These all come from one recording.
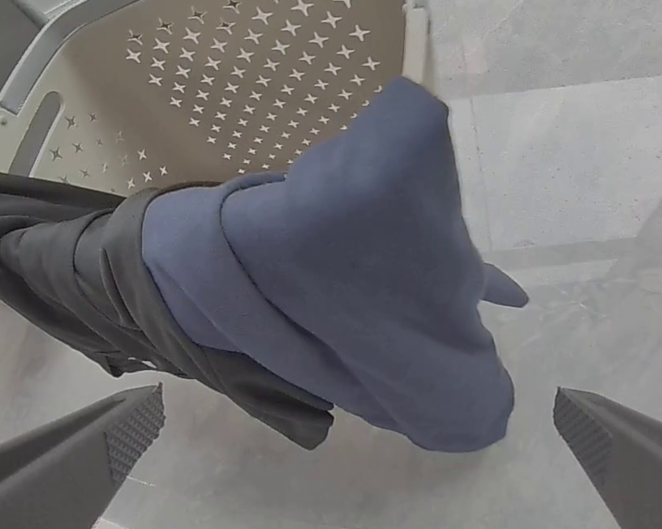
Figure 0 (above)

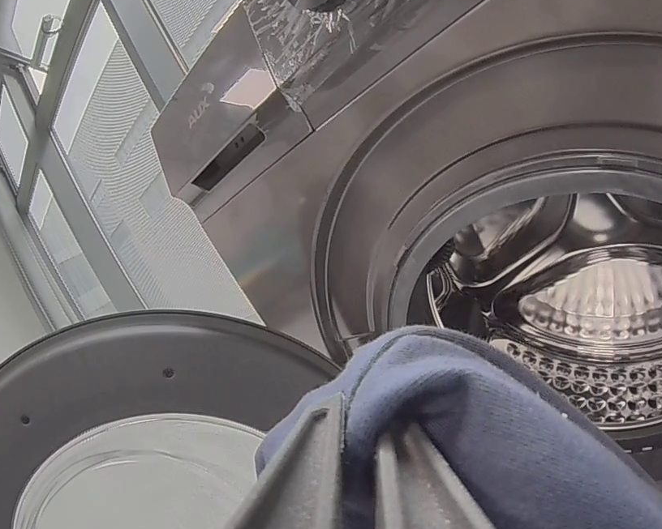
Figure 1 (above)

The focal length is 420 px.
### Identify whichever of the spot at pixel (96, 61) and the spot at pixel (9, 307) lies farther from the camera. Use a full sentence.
Out of the spot at pixel (96, 61) and the spot at pixel (9, 307), the one further from the camera is the spot at pixel (9, 307).

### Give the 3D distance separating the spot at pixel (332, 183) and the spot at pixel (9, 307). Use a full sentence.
The spot at pixel (9, 307) lies at a distance from the spot at pixel (332, 183) of about 158.3 in.

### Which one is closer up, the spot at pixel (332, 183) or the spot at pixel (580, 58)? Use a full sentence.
Out of the spot at pixel (332, 183) and the spot at pixel (580, 58), closest to the camera is the spot at pixel (580, 58).

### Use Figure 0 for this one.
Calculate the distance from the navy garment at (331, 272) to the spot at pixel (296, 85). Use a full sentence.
The segment joining the navy garment at (331, 272) and the spot at pixel (296, 85) has a length of 12.5 in.

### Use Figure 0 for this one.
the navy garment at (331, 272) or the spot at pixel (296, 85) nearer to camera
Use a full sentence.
For the navy garment at (331, 272) versus the spot at pixel (296, 85), closer to the camera is the navy garment at (331, 272).

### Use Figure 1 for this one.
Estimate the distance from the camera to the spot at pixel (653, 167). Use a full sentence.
The distance between the lens and the spot at pixel (653, 167) is 7.4 in.

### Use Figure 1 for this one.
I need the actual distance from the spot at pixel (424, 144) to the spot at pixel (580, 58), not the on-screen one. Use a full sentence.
Measured in 3D, the distance from the spot at pixel (424, 144) to the spot at pixel (580, 58) is 4.4 in.

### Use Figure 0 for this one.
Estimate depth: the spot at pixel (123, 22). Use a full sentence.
The spot at pixel (123, 22) sits 13.5 in from the camera.

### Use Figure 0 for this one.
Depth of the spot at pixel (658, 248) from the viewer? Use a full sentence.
The camera sees the spot at pixel (658, 248) at a depth of 15.8 in.

